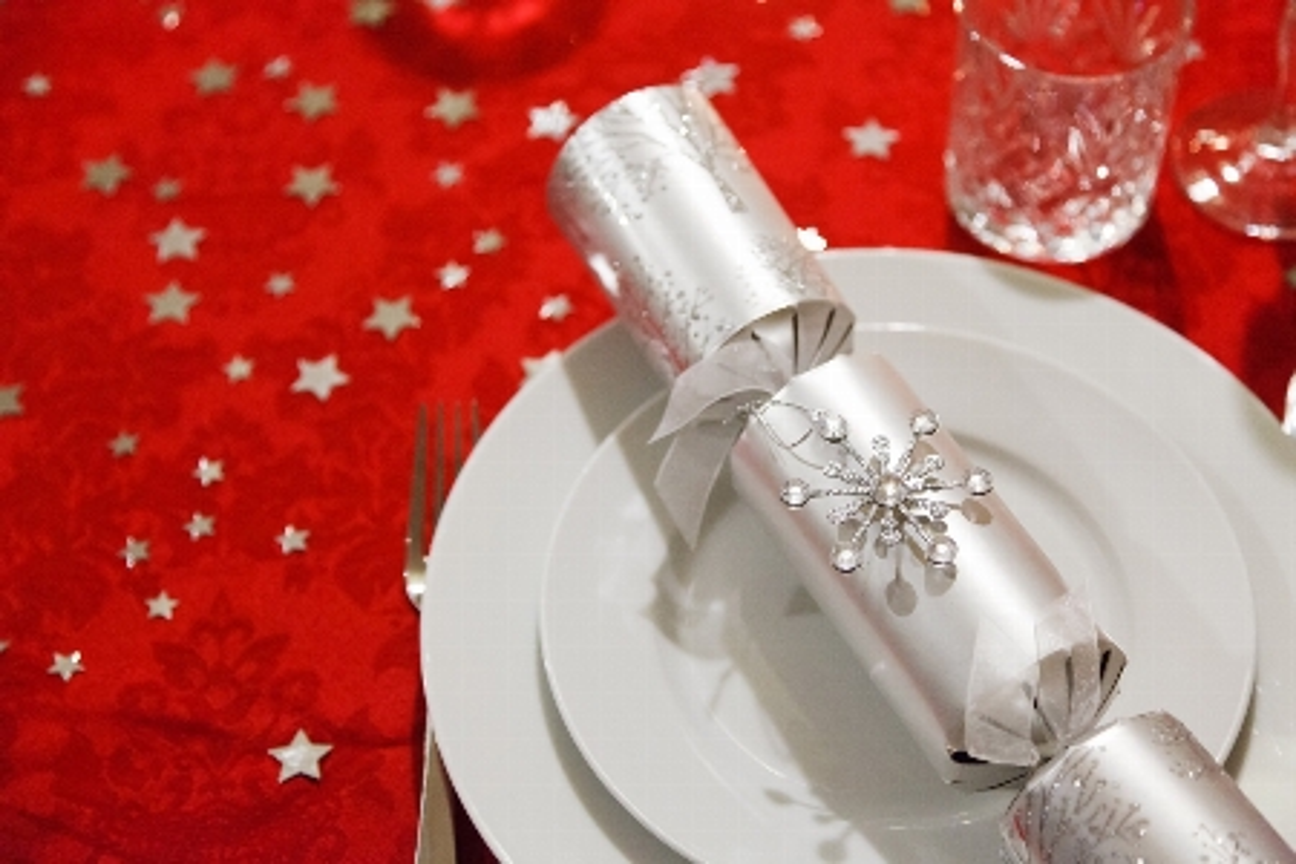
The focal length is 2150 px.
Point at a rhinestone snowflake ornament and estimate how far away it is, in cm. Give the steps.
Location: (885, 493)
Edges: (790, 479), (992, 491)
Size in pixels = √((992 - 790)² + (491 - 479)²) = 202 px
Actual size ≈ 4.9 cm
Distance = focal length · actual size / size in pixels = 2150 · 4.9 / 202 = 52.2 cm
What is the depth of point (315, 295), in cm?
69.0
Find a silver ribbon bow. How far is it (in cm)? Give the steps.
Location: (730, 390)
Edges: (658, 491), (819, 300)
Size in pixels = √((819 - 658)² + (491 - 300)²) = 250 px
Actual size ≈ 6.5 cm
Distance = focal length · actual size / size in pixels = 2150 · 6.5 / 250 = 55.9 cm
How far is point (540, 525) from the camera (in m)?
0.586
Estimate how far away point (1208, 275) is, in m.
0.657
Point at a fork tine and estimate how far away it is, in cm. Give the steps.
Location: (416, 514)
Edges: (413, 603), (421, 407)
Size in pixels = √((421 - 413)² + (603 - 407)²) = 196 px
Actual size ≈ 5.5 cm
Distance = focal length · actual size / size in pixels = 2150 · 5.5 / 196 = 60.3 cm
